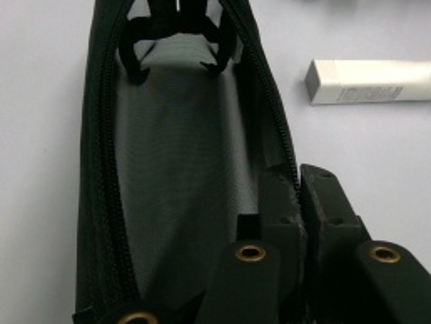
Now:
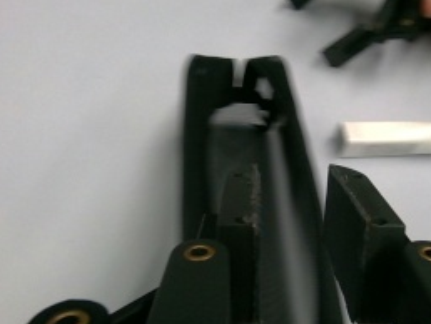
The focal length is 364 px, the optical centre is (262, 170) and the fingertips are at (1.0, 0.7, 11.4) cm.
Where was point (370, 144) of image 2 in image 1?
[347, 88]
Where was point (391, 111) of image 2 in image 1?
[373, 47]
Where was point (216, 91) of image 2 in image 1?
[153, 15]
